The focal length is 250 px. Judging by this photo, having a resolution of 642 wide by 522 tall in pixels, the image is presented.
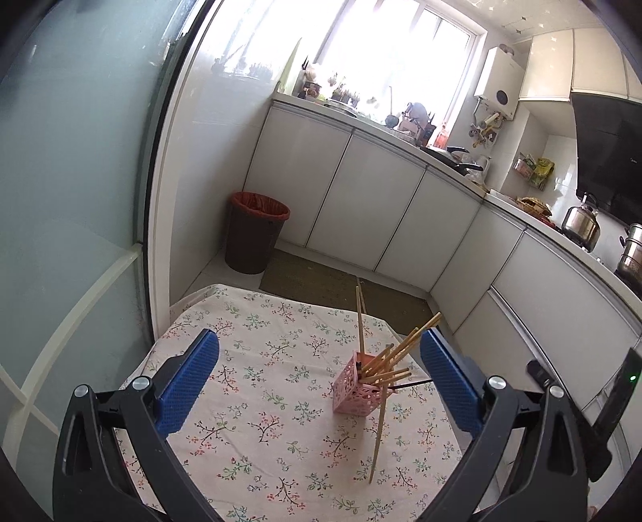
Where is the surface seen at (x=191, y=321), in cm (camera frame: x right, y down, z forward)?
(-25.8, 11.6, 43.3)

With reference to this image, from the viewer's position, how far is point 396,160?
1075 millimetres

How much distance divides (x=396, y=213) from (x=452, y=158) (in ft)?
1.697

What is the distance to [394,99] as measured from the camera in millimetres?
1458

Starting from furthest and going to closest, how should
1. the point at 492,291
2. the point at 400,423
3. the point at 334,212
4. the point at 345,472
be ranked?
the point at 334,212, the point at 492,291, the point at 400,423, the point at 345,472

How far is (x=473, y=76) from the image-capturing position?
1204mm

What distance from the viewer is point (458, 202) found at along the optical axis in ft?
3.801

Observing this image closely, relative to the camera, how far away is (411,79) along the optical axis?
137.8 centimetres

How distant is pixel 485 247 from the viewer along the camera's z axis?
1057mm

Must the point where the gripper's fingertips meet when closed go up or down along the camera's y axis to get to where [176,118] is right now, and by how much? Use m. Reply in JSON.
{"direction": "up", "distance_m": 0.209}

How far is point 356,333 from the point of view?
57.9 cm

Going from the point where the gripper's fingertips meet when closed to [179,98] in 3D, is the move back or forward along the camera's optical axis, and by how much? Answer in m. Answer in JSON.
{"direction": "forward", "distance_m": 0.075}

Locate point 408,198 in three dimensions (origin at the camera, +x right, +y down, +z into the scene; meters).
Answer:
(0.435, -0.326, 1.163)

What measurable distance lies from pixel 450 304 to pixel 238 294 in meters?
1.121

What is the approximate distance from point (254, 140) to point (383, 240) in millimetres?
817

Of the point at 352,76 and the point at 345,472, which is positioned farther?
the point at 352,76

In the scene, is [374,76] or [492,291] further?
[374,76]

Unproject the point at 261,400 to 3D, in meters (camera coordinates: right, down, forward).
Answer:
(-0.099, 0.226, 0.356)

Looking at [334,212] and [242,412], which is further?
[334,212]

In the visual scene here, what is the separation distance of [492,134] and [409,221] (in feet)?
3.869

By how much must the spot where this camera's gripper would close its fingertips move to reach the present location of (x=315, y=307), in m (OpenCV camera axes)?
(-0.016, 0.074, 0.466)

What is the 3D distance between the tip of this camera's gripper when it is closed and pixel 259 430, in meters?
0.298

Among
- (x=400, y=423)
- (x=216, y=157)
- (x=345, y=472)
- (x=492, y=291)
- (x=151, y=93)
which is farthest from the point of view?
(x=492, y=291)

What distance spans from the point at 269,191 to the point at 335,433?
3.521ft

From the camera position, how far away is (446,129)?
147.9 centimetres

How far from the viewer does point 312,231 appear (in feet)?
4.165

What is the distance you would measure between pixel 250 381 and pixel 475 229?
1305mm
